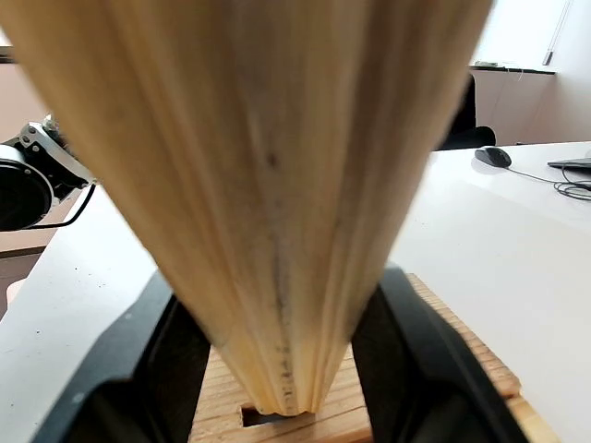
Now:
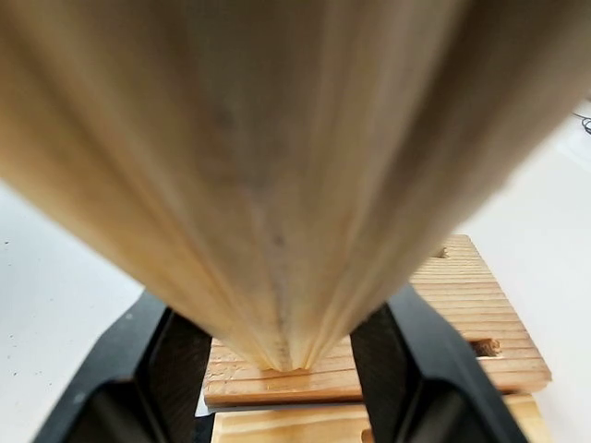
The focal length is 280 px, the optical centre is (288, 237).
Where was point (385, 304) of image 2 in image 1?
on the gripper
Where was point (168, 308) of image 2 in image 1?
on the gripper
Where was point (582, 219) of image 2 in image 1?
[577, 268]
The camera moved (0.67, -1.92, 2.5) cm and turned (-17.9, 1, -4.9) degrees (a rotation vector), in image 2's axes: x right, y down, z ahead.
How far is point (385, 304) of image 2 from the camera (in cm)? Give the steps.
In image 1: it moves with the camera, so can't triangulate
Depth ≈ 6.8 cm
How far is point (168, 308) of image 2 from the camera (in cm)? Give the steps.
In image 1: it moves with the camera, so can't triangulate
Depth ≈ 6.8 cm
